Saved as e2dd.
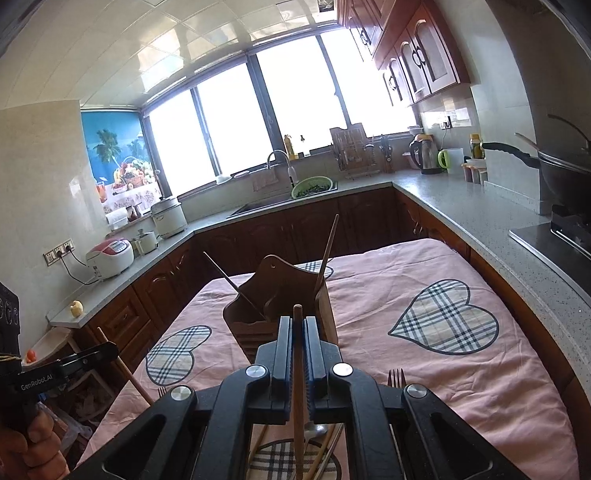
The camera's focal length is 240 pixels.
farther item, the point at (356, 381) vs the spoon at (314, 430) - the spoon at (314, 430)
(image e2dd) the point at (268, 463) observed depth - 205 millimeters
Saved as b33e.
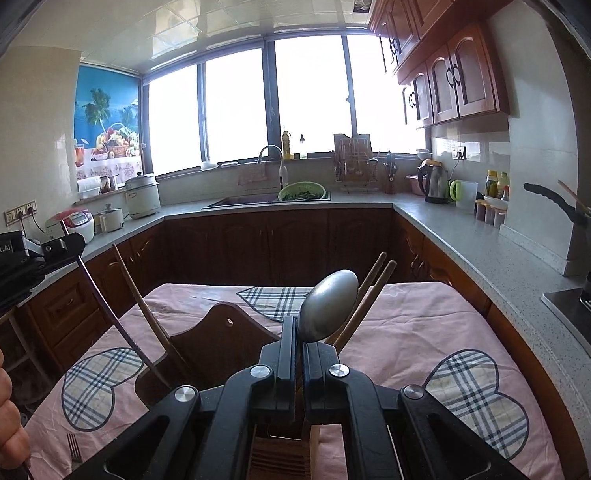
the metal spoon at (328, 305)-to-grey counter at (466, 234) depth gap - 594 millimeters
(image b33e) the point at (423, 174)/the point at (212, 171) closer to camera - the point at (423, 174)
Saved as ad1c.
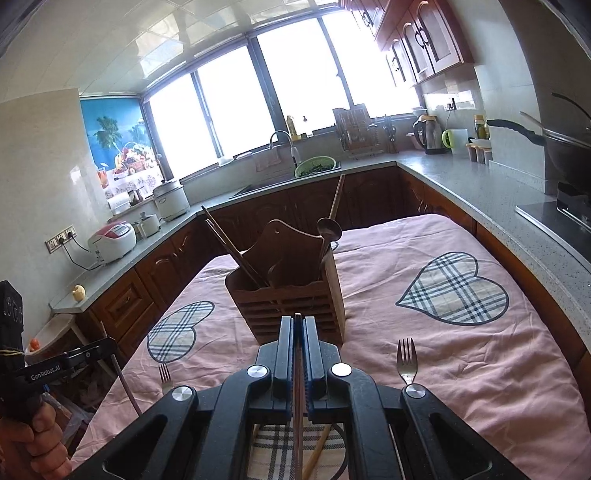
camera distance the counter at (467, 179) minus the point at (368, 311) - 316 millimeters
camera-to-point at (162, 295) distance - 1234 millimeters
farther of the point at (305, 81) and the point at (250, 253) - the point at (305, 81)
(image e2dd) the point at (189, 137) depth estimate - 2194 millimeters
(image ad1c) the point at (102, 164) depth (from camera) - 1509 millimeters
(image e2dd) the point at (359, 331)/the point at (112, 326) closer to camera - the point at (359, 331)
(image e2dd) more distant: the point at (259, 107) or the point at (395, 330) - the point at (259, 107)
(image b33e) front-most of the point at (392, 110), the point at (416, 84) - the point at (416, 84)
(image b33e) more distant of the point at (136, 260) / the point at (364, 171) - the point at (364, 171)
